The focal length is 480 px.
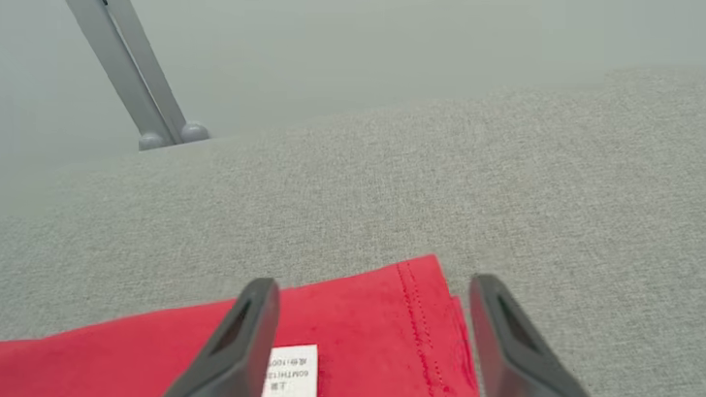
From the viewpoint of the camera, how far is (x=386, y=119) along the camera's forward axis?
1.215 ft

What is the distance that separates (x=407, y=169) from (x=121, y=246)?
0.583 feet

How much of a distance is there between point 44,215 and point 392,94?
1.621ft

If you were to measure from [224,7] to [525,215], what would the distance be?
526 millimetres

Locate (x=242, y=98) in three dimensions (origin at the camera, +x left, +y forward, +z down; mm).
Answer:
(158, 709, -142)

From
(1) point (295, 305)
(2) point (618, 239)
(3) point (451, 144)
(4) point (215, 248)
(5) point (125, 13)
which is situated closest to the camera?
(1) point (295, 305)

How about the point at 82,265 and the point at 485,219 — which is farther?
the point at 82,265

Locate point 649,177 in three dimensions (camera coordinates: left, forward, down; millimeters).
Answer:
(-161, 259, -11)

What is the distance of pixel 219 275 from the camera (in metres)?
0.25

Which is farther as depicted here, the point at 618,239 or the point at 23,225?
the point at 23,225

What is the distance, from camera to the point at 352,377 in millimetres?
173

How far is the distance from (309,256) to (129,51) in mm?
549

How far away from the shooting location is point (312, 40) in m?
0.66

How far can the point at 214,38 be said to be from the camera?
0.66m

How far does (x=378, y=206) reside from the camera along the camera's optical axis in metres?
0.27

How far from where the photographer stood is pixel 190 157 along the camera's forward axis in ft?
1.23

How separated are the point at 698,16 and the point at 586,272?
2.112ft

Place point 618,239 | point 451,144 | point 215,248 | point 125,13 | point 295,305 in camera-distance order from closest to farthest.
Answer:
1. point 295,305
2. point 618,239
3. point 215,248
4. point 451,144
5. point 125,13

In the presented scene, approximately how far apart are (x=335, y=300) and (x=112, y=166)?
276 millimetres

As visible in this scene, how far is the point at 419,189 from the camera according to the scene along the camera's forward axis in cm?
27.9

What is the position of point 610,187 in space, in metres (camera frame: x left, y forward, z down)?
(-0.138, 0.256, -0.005)

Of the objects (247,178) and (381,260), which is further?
(247,178)

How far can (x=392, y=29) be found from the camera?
0.66 m
